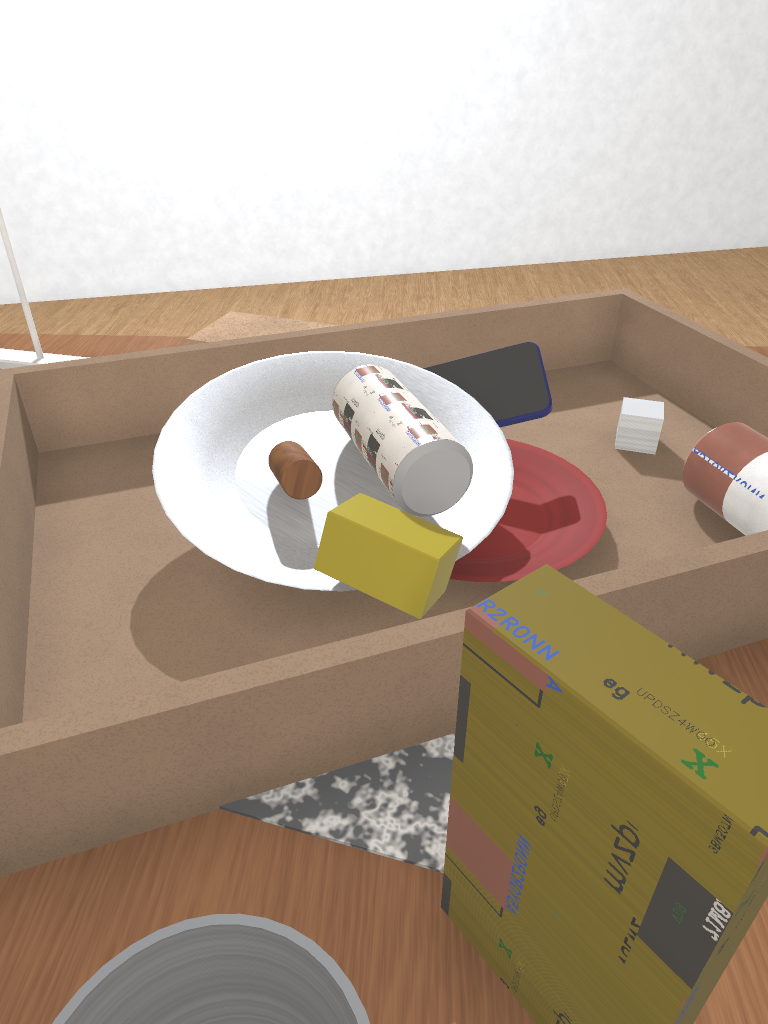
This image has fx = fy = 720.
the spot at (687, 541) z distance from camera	508 mm
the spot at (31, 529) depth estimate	512 mm
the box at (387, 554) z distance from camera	382 mm
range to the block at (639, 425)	598 mm
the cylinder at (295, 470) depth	460 mm
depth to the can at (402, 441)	431 mm
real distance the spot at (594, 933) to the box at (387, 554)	207 mm
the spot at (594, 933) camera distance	212 mm
